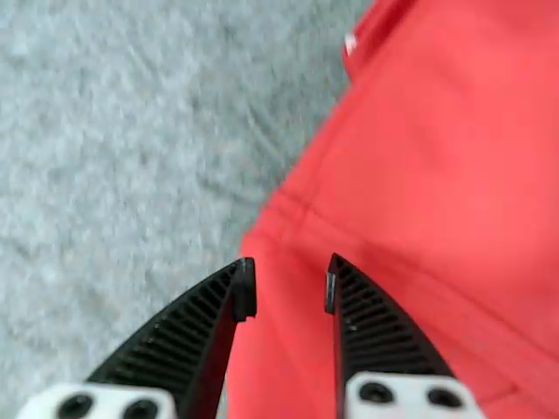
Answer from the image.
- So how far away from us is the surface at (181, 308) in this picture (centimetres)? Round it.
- 10 centimetres
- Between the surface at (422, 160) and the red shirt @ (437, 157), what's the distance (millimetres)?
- 6 millimetres
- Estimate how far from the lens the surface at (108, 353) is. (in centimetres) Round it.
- 17 centimetres
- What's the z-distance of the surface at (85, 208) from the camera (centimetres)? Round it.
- 17 centimetres
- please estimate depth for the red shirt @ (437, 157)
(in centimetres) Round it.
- 16 centimetres
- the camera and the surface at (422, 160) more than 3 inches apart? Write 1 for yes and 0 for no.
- 1
